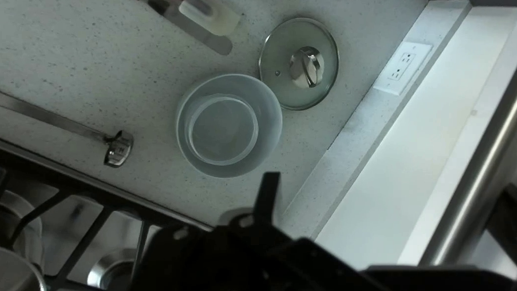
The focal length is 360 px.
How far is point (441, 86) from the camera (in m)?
0.71
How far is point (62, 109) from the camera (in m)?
0.52
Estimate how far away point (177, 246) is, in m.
0.10
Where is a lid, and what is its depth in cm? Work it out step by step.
Pixel: (298, 63)
Edge pixels: (274, 29), (326, 95)
Size in pixels = sqrt((326 - 274)**2 + (95 - 29)**2) = 84 px
Actual size ~ 16.8 cm
Depth = focal length * actual size / size in pixels = 360 * 16.8 / 84 = 72.0 cm
